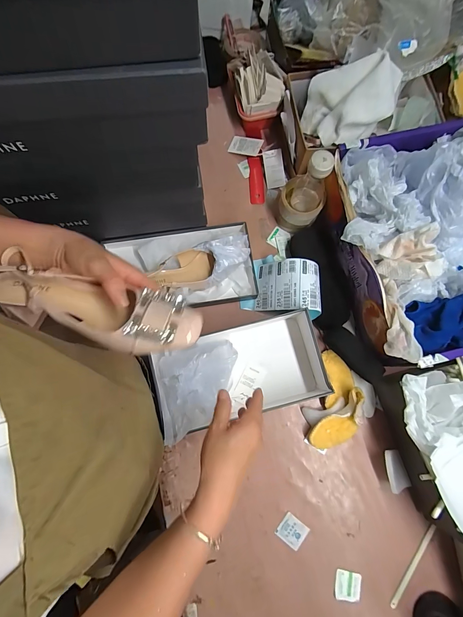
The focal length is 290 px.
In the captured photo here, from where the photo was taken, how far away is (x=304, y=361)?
23.26 inches

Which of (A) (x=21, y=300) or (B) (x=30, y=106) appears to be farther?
(A) (x=21, y=300)

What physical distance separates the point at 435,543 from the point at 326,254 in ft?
1.903

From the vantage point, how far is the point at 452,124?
534mm

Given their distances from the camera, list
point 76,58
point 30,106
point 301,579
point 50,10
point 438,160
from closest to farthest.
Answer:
point 50,10, point 76,58, point 30,106, point 438,160, point 301,579

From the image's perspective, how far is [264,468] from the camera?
0.549 m

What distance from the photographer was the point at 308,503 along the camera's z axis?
21.05 inches

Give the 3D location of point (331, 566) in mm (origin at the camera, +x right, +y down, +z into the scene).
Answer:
(179, 464, 517)

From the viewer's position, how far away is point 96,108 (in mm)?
290

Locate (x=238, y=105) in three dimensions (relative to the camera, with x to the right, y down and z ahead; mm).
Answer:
(15, -459, 649)

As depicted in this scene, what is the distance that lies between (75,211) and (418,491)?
77.0 centimetres

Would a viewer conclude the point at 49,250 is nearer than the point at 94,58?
No

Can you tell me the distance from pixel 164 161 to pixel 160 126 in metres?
0.059

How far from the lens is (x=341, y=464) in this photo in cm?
54.9

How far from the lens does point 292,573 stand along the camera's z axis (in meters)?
0.520

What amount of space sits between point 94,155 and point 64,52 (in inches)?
4.52

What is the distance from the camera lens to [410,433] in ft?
1.481

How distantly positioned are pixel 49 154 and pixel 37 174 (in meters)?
0.044

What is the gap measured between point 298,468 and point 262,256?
430mm

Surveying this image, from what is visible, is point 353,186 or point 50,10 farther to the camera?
point 353,186

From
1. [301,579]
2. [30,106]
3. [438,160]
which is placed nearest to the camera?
[30,106]

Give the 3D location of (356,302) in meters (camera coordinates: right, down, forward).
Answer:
(0.246, -0.012, 0.564)

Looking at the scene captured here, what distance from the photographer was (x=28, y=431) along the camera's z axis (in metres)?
0.209
